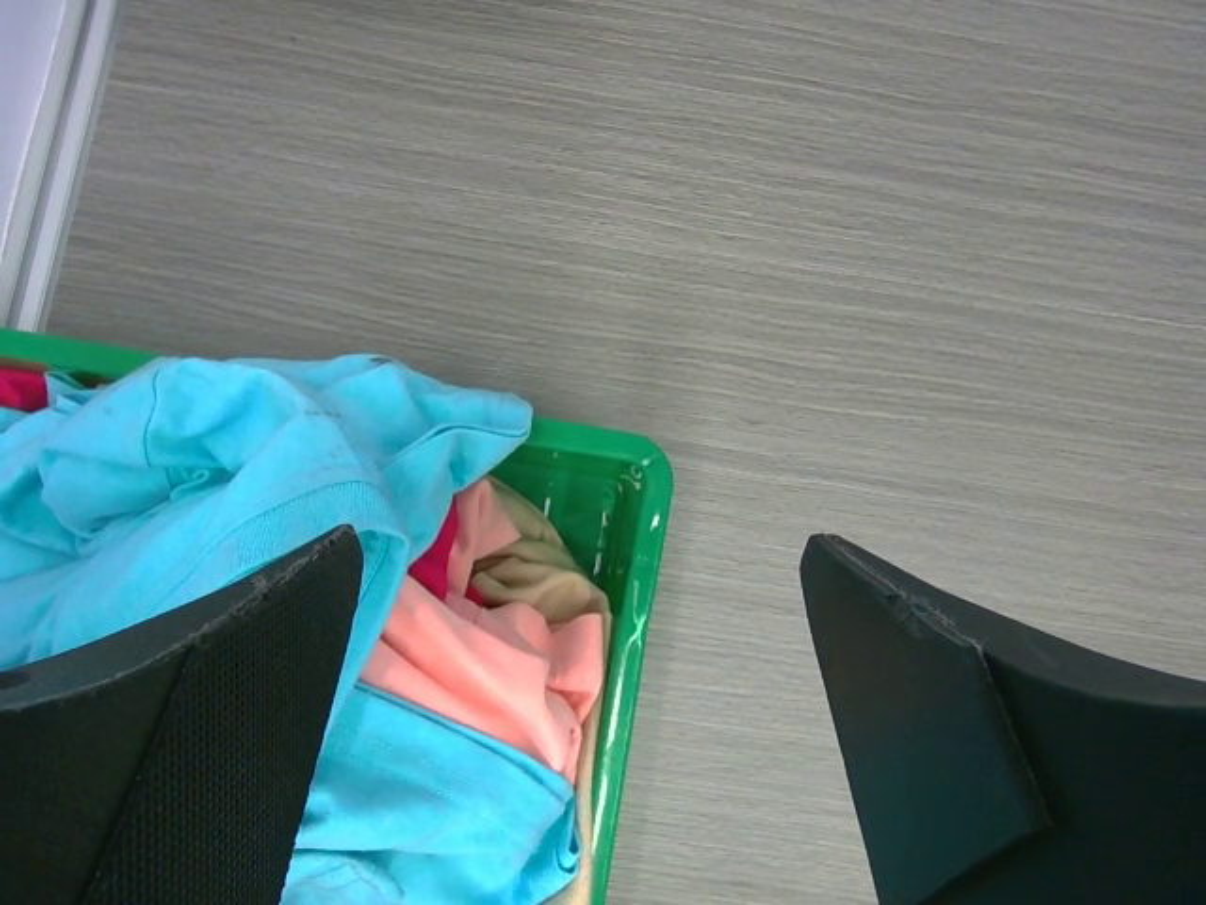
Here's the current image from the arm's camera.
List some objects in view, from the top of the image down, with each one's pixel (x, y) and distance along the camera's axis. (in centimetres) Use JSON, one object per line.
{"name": "white plastic container", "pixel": [55, 55], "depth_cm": 37.2}
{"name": "red cloth", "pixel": [21, 389], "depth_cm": 30.7}
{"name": "light blue cloth", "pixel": [159, 489], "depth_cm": 27.4}
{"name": "green plastic basket", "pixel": [607, 493], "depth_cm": 34.0}
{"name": "beige cloth", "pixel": [537, 570], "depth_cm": 30.7}
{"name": "red cloth", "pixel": [430, 570], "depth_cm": 26.3}
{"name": "pink cloth", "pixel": [519, 679], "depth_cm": 24.4}
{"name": "light blue cloth", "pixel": [411, 806], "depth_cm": 22.0}

